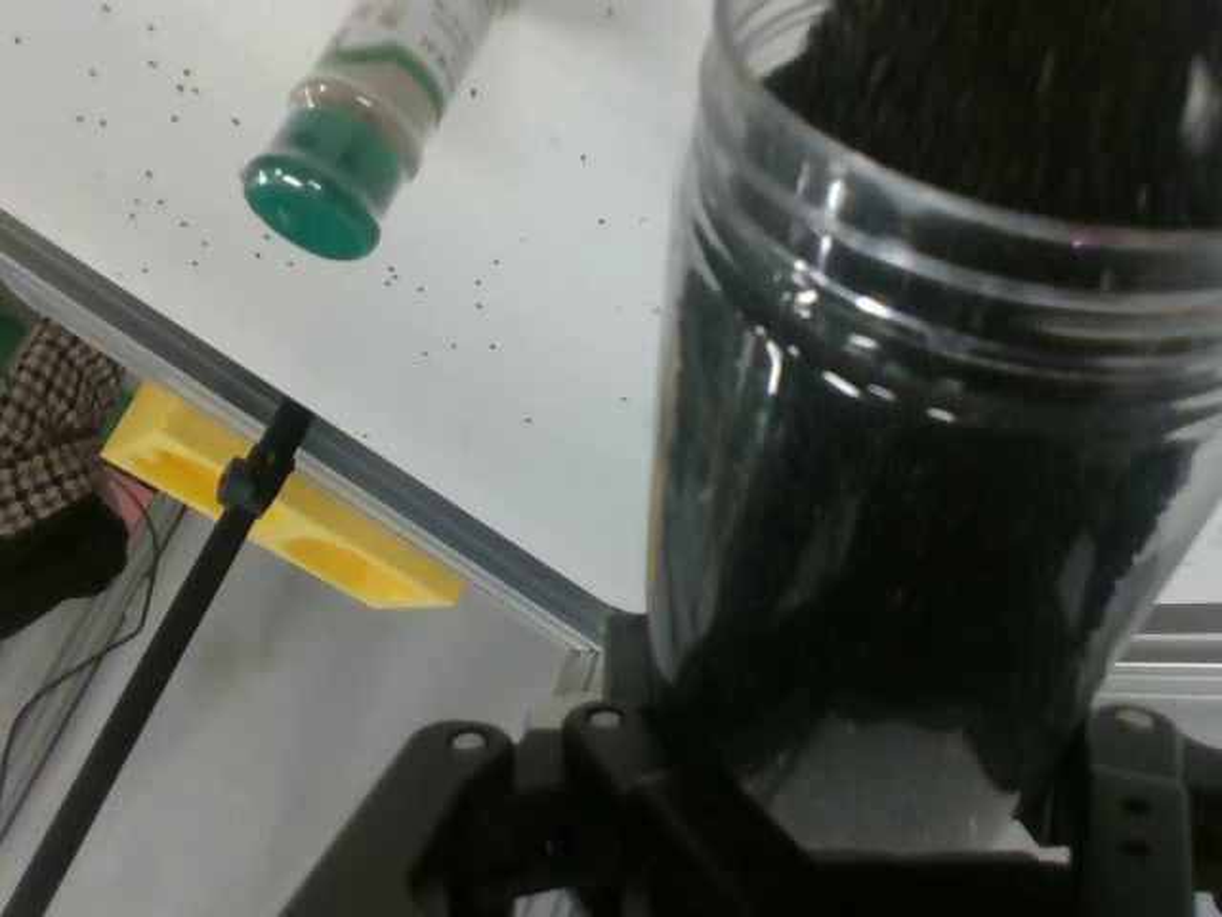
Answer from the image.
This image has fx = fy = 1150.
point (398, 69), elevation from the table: 58mm
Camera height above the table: 252mm
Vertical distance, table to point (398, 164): 79mm
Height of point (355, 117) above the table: 77mm
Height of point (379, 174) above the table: 87mm
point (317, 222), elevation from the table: 103mm
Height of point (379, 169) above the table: 86mm
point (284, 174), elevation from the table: 100mm
